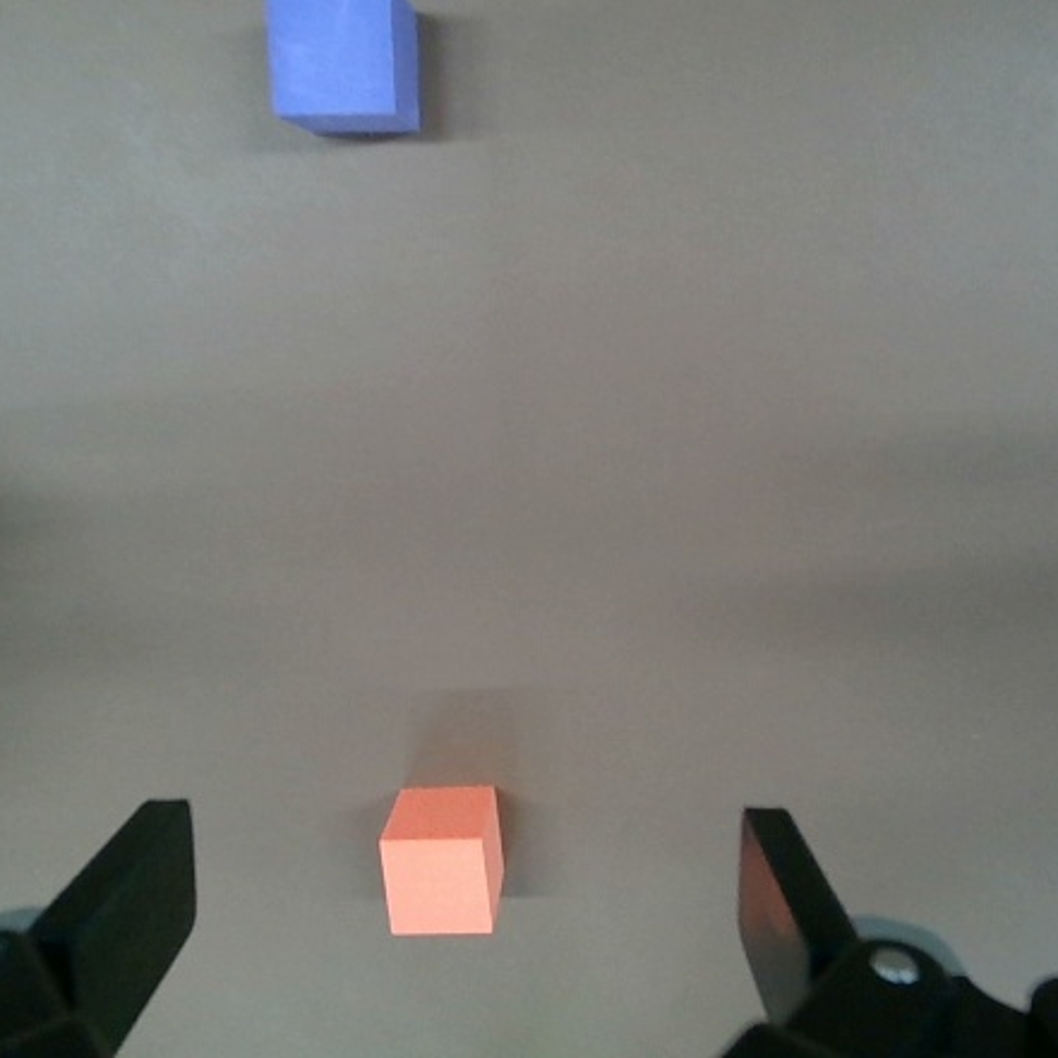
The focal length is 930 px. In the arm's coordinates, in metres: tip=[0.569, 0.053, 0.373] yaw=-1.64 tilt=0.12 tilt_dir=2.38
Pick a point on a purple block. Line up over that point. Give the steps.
Purple block: pixel (344, 56)
Going straight down, the gripper lands at: (560, 456)
Offset right in the picture: about -0.096 m
Offset up in the picture: about 0.200 m
Picture right, in the arm's axes = (cos(yaw), sin(yaw)) = (cos(-1.64), sin(-1.64)) = (-0.069, -0.998)
Picture up, in the arm's axes = (-sin(yaw), cos(yaw)) = (0.998, -0.069)
Move = offset right * picture right + offset up * picture up = -0.096 * (-0.069, -0.998) + 0.200 * (0.998, -0.069) = (0.206, 0.082) m
Target = tip + move = (0.569, 0.053) + (0.206, 0.082) = (0.775, 0.135) m
Length of the move = sqrt(0.206^2 + 0.082^2) = 0.222 m
Lined up to begin with (within 0.02 m)? 0.222 >= 0.02, so no
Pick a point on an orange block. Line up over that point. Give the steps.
Orange block: pixel (445, 862)
Going straight down, the gripper lands at: (560, 456)
Offset right in the picture: about -0.065 m
Offset up in the picture: about -0.226 m
Picture right, in the arm's axes = (cos(yaw), sin(yaw)) = (cos(-1.64), sin(-1.64)) = (-0.069, -0.998)
Picture up, in the arm's axes = (-sin(yaw), cos(yaw)) = (0.998, -0.069)
Move = offset right * picture right + offset up * picture up = -0.065 * (-0.069, -0.998) + (-0.226) * (0.998, -0.069) = (-0.221, 0.080) m
Target = tip + move = (0.569, 0.053) + (-0.221, 0.080) = (0.348, 0.133) m
Length of the move = sqrt((-0.221)^2 + 0.080^2) = 0.235 m
Lined up to begin with (within 0.02 m)? 0.235 >= 0.02, so no
